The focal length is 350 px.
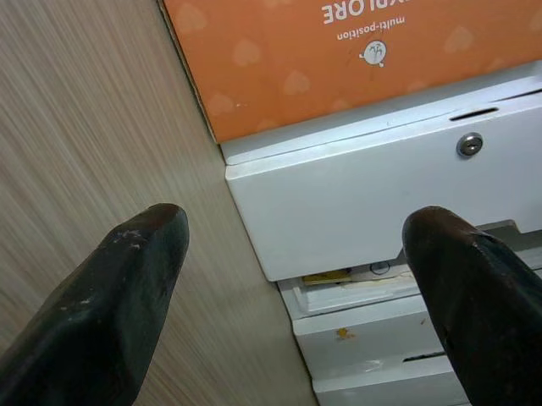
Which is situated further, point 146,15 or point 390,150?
point 390,150

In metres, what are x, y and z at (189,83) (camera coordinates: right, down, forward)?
(-0.064, -0.091, 0.261)

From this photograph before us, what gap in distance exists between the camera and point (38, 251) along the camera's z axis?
9.6 centimetres

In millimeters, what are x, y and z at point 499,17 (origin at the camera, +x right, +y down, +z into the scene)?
(160, -132, 244)

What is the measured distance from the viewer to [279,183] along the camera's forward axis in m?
0.304

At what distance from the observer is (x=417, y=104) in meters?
0.289

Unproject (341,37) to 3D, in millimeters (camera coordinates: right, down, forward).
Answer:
(48, -117, 244)

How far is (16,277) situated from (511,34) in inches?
12.76

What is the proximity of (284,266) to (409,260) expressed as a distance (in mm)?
272

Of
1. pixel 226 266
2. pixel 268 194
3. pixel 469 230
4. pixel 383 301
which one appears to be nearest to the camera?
pixel 469 230

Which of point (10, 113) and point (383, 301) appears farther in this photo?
point (383, 301)

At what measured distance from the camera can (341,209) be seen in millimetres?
323

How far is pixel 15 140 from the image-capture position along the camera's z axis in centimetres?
9.8

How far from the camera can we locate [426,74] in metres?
0.265

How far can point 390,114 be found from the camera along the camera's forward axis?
29.3 cm

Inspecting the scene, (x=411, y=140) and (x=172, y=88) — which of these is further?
(x=411, y=140)

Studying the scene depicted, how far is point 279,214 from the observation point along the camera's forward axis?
32.4cm

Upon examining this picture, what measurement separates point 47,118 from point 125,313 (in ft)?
0.274

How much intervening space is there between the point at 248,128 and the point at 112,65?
0.134 meters

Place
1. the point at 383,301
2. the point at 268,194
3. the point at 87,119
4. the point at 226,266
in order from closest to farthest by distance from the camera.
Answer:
the point at 87,119 → the point at 226,266 → the point at 268,194 → the point at 383,301

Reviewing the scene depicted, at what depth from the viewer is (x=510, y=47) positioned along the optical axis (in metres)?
0.257

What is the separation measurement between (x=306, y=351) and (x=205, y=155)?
349mm

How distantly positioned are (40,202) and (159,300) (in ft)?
0.171
